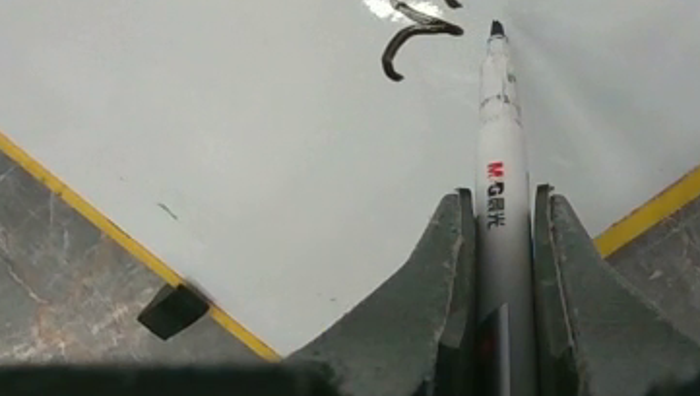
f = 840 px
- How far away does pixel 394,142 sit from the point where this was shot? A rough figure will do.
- 22 cm.
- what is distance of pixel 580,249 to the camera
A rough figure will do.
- 11 cm.
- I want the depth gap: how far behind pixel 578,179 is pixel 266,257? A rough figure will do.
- 7 cm.
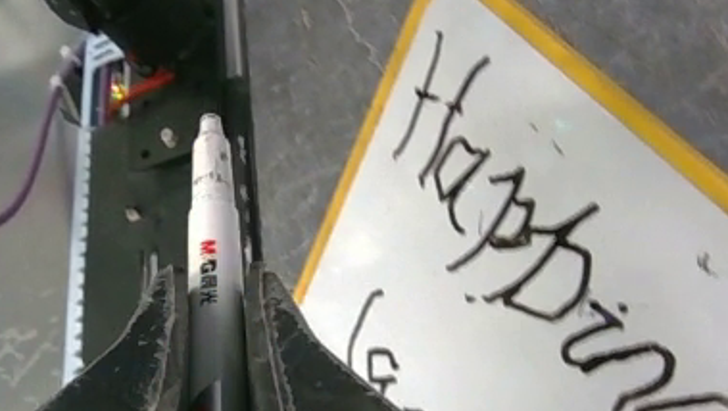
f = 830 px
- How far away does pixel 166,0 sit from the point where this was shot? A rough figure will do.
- 50 cm.
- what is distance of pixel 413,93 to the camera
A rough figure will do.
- 30 cm.
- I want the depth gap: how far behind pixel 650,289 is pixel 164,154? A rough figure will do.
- 27 cm.
